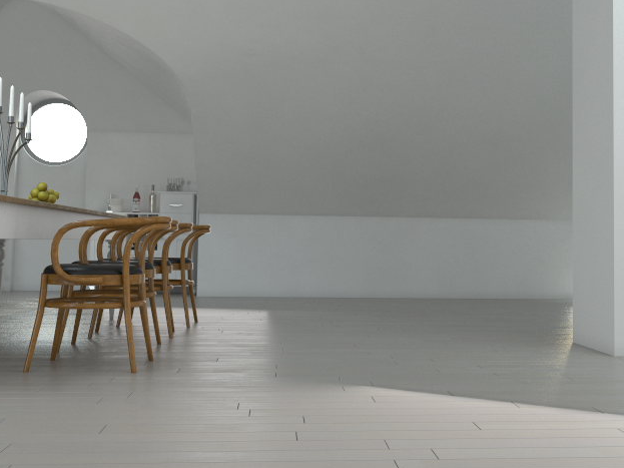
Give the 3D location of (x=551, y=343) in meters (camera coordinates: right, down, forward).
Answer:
(1.51, 0.69, 5.57)

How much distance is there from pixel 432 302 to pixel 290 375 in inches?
212

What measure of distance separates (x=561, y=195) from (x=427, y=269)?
171 centimetres

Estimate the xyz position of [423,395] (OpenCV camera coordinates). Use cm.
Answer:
(46, 66, 365)

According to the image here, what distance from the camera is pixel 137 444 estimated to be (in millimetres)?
2770

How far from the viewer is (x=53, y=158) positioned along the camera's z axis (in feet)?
148

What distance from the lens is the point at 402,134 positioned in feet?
29.3

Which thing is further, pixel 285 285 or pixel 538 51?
pixel 285 285

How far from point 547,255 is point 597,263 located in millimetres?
4985

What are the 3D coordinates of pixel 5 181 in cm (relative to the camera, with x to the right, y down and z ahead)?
(-186, -32, 554)

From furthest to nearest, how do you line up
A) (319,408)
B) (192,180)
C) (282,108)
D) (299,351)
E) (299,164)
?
(192,180) > (299,164) > (282,108) > (299,351) > (319,408)

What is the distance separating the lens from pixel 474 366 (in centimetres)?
451

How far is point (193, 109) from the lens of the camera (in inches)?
340

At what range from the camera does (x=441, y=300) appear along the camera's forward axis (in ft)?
31.9

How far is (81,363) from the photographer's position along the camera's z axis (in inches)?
179

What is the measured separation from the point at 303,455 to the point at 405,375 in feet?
5.35

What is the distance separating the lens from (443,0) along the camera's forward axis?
756 cm

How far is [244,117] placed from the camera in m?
8.72

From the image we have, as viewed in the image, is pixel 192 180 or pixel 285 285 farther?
pixel 192 180

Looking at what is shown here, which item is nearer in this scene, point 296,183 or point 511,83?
point 511,83

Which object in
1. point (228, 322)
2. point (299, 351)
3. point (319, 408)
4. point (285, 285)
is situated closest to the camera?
point (319, 408)

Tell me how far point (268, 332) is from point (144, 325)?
162 cm

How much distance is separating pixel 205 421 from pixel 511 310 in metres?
5.69
